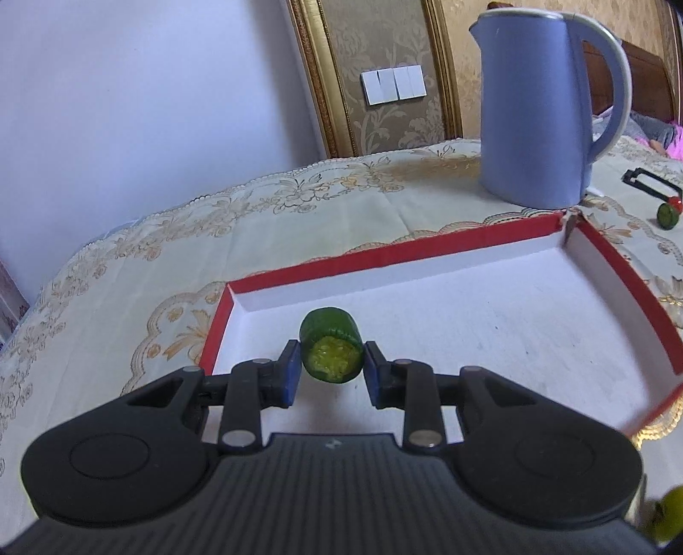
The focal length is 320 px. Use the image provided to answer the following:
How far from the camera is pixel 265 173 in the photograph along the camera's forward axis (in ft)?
2.82

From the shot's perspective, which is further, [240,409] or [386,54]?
[386,54]

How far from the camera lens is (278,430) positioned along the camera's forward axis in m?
0.18

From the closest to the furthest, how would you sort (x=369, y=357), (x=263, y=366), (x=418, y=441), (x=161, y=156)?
(x=418, y=441) → (x=263, y=366) → (x=369, y=357) → (x=161, y=156)

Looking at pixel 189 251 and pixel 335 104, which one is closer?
pixel 189 251

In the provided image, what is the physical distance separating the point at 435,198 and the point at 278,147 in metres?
0.59

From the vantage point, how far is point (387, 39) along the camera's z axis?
25.58 inches

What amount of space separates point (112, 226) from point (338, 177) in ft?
2.43

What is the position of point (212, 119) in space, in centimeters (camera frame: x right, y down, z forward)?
(-32.0, -40.2, 74.1)

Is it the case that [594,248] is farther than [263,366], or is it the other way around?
[594,248]

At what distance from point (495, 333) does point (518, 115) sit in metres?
0.24

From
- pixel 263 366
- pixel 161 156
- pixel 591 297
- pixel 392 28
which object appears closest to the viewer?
pixel 263 366

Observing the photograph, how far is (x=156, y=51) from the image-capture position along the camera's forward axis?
0.59m

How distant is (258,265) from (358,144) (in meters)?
0.58

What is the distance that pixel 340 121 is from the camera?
73.4cm

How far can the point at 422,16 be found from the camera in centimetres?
62.5

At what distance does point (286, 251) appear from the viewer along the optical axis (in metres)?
0.35

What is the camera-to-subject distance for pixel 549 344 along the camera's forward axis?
178mm

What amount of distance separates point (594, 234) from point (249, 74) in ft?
2.70

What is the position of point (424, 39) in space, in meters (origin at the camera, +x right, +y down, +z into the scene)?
(0.247, -0.619, 0.664)

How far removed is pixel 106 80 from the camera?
1.914 feet

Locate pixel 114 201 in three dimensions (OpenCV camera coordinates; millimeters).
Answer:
(-643, -201, 764)
